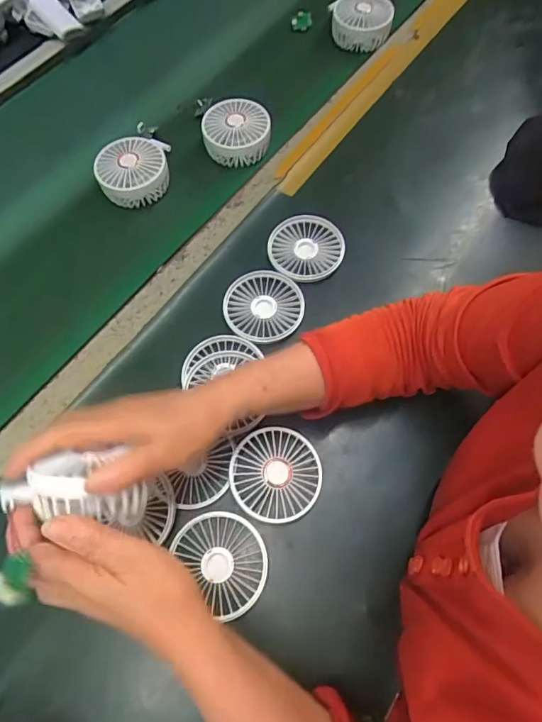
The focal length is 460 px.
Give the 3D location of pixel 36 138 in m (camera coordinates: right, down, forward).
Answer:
(-0.365, -0.346, 0.709)

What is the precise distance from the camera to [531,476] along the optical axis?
26.9cm

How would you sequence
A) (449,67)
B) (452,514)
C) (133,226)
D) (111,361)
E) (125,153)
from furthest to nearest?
1. (449,67)
2. (133,226)
3. (125,153)
4. (111,361)
5. (452,514)

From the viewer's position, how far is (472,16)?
73.9 cm

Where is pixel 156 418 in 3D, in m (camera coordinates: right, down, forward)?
(-0.082, 0.041, 0.326)

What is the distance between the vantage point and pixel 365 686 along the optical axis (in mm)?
377

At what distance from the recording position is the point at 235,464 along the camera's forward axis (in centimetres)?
42.7

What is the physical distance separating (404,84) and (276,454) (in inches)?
22.99

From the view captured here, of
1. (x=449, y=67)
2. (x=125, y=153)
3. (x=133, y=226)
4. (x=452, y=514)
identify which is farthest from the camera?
(x=449, y=67)

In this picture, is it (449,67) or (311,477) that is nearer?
(311,477)

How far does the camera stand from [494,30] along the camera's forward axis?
2.367 ft

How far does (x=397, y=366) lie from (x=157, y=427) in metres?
0.215

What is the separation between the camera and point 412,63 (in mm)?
697

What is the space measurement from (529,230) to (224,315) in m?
0.394

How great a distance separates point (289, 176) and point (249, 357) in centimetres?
25.5

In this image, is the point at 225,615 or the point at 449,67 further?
the point at 449,67

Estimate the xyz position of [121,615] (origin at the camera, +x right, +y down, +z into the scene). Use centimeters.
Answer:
(-9.2, 15.8, 28.2)

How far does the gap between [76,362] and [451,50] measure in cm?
72.8

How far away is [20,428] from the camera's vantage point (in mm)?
458

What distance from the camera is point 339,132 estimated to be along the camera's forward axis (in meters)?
0.642

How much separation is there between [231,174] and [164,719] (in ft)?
1.958

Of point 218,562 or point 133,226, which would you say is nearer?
point 218,562

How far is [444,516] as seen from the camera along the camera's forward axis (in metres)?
0.335
